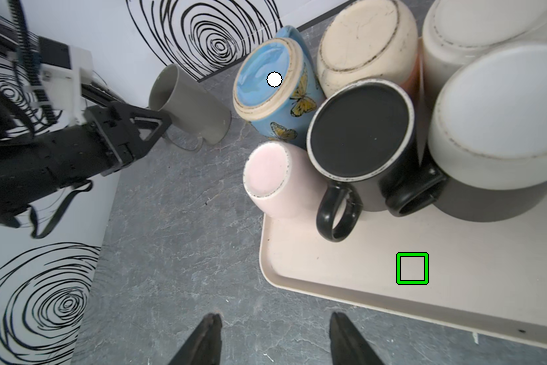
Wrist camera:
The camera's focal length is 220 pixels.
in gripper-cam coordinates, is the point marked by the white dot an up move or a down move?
up
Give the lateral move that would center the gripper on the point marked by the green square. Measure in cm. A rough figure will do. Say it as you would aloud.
right by thirteen centimetres
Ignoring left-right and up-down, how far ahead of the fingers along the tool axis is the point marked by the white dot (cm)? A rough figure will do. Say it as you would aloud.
seventeen centimetres
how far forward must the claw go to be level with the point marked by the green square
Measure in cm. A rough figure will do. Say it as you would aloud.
nine centimetres
